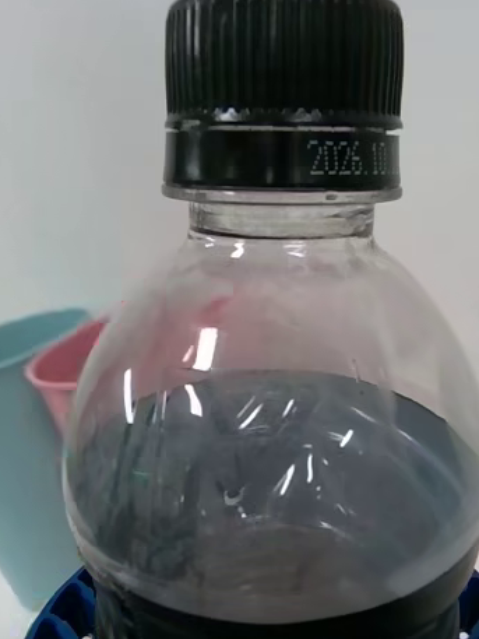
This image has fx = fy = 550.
Let me know the depth of the surface at (458, 237). Measure in cm. Digits only.
34.7
Of the surface at (78, 60) and the surface at (50, 337), which sits deeper in the scene?
surface at (50, 337)
Would you say the surface at (108, 30) sits under 27 centimetres away from the camera?
No.
depth of the surface at (108, 16)
Measure in cm. Digits only.
41.0
